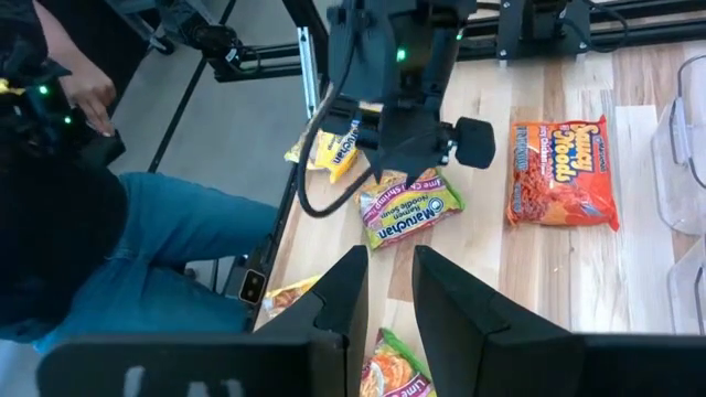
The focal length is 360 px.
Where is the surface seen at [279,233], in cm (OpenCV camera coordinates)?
(-12.6, 5.1, 56.4)

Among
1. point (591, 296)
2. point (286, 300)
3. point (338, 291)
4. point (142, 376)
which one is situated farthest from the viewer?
point (286, 300)

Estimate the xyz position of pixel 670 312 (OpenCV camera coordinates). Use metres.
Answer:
(0.322, 0.115, 0.364)

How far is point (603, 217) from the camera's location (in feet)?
1.33

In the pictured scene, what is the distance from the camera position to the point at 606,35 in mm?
513

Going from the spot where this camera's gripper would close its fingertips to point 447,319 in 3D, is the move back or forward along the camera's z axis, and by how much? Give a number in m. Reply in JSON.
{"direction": "back", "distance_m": 0.027}

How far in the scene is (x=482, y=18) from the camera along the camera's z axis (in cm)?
60.1

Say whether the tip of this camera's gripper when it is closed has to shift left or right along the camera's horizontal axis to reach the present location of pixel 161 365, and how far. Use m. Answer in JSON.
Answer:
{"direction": "left", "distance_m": 0.030}

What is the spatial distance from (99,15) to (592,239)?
275.8cm

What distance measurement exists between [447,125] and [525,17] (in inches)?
12.90

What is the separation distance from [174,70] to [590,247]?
8.478 feet

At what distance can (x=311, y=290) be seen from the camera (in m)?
0.07

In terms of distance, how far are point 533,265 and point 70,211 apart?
0.79m

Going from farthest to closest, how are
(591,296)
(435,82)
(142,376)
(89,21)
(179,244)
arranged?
(89,21) → (179,244) → (591,296) → (435,82) → (142,376)

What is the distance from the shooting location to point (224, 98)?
2.02 m

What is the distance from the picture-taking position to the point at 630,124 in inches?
18.14

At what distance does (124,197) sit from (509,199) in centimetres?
78.8

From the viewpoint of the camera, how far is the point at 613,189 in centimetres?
43.3

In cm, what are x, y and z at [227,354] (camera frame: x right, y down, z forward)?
(-1.3, 1.5, 3.5)

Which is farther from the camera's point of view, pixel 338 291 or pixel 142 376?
pixel 338 291

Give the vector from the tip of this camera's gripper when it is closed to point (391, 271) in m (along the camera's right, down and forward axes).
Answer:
(0.032, 0.077, 0.373)

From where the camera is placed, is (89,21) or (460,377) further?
(89,21)

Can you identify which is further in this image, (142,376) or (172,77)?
(172,77)

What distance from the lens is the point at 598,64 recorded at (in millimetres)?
513

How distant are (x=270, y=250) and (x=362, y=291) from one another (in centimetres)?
49.4

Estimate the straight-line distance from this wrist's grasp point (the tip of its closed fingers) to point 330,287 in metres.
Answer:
0.04

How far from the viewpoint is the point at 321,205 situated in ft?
1.85
